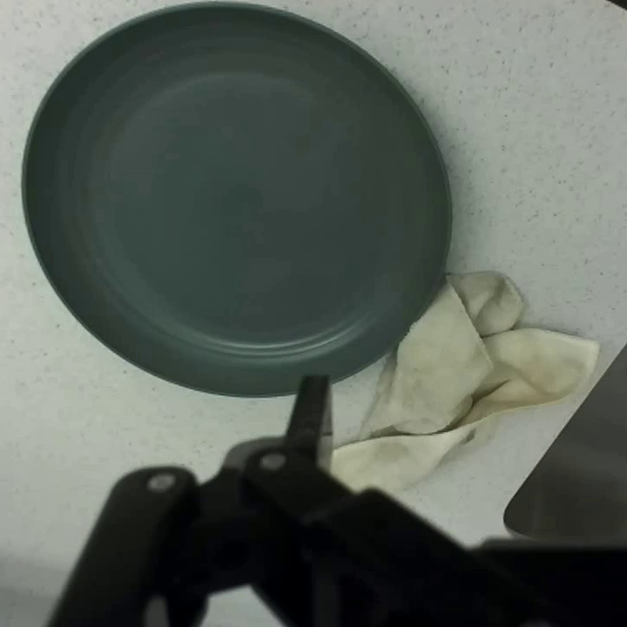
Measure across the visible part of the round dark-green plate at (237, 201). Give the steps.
True size ≈ 24.8 cm
Opposite edges: (38, 257), (433, 139)
Apparent size = √((433 − 38)² + (257 − 139)²) = 412 px
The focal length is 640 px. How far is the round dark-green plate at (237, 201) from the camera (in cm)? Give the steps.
Depth = focal length × true size / apparent size = 640 × 24.8 / 412 = 38.5 cm
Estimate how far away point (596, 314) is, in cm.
46.8
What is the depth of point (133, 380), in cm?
47.8
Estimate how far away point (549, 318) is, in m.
0.468
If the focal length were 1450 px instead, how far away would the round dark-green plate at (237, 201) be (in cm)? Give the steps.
Depth = focal length × true size / apparent size = 1450 × 24.8 / 412 = 87.3 cm
